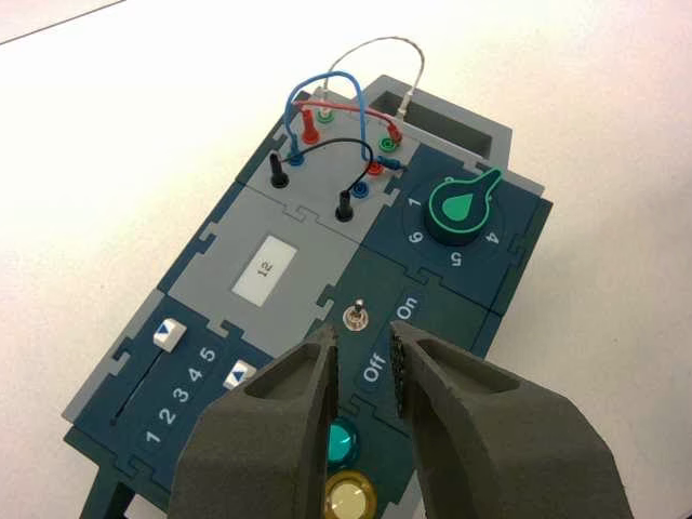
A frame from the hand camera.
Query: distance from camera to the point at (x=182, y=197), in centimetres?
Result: 45 cm
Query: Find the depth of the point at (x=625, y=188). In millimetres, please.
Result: 459 mm
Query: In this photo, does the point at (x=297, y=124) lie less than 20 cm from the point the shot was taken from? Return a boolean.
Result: false
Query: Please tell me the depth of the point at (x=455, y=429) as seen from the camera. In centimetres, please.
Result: 9 cm
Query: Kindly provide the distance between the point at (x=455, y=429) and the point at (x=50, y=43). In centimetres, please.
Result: 63 cm
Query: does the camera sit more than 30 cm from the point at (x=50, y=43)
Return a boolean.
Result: true
